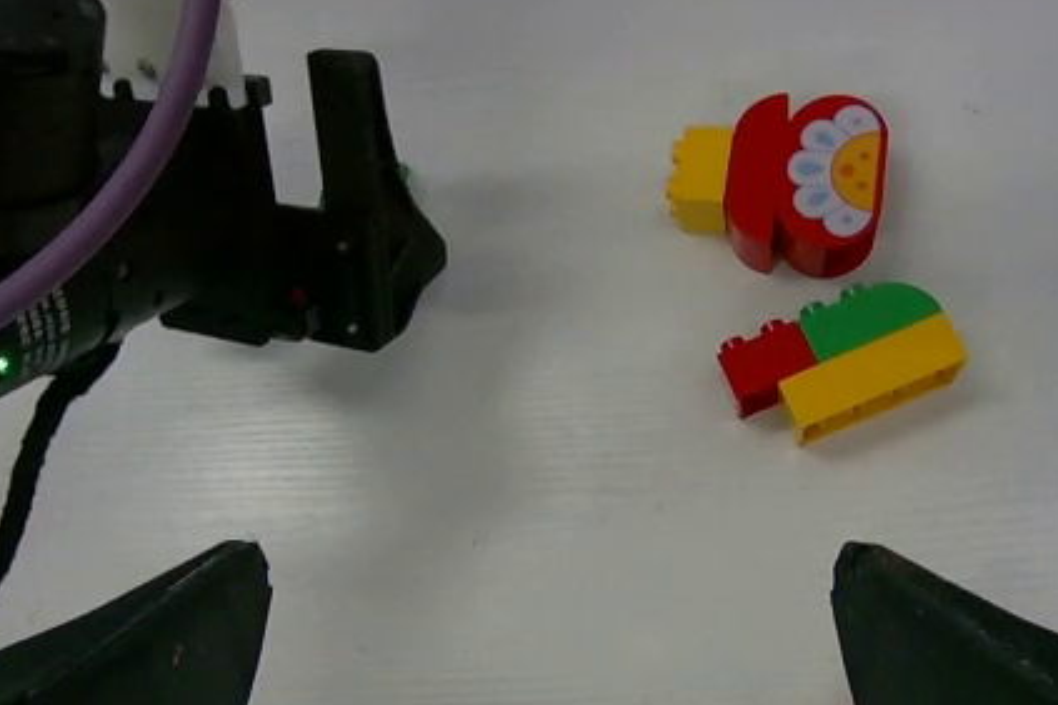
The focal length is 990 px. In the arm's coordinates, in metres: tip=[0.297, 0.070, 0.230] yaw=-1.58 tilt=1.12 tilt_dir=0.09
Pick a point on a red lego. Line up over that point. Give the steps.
Red lego: pixel (756, 366)
Where the gripper would land: (682, 635)
Offset right in the picture ≈ 0.033 m
Offset up in the picture ≈ 0.093 m
Picture right, in the arm's axes = (cos(yaw), sin(yaw)) = (cos(-1.58), sin(-1.58)) = (-0.009, -1.000)
Picture up, in the arm's axes = (-sin(yaw), cos(yaw)) = (1.000, -0.009)
Move = offset right · picture right + offset up · picture up = 0.033 · (-0.009, -1.000) + 0.093 · (1.000, -0.009) = (0.093, -0.034) m
Target = tip + move = (0.297, 0.070) + (0.093, -0.034) = (0.390, 0.036) m
Distance to move = √(0.093² + (-0.034)²) = 0.099 m
Already lined up (within 0.02 m)? 0.099 ≥ 0.02, so no
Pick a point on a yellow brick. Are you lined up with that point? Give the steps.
Yellow brick: pixel (894, 368)
Where the gripper would land: (682, 635)
Offset right in the picture ≈ 0.081 m
Offset up in the picture ≈ 0.089 m
Picture right, in the arm's axes = (cos(yaw), sin(yaw)) = (cos(-1.58), sin(-1.58)) = (-0.009, -1.000)
Picture up, in the arm's axes = (-sin(yaw), cos(yaw)) = (1.000, -0.009)
Move = offset right · picture right + offset up · picture up = 0.081 · (-0.009, -1.000) + 0.089 · (1.000, -0.009) = (0.088, -0.082) m
Target = tip + move = (0.297, 0.070) + (0.088, -0.082) = (0.385, -0.012) m
Distance to move = √(0.088² + (-0.082)²) = 0.120 m
Lined up (within 0.02 m)? 0.120 ≥ 0.02, so no
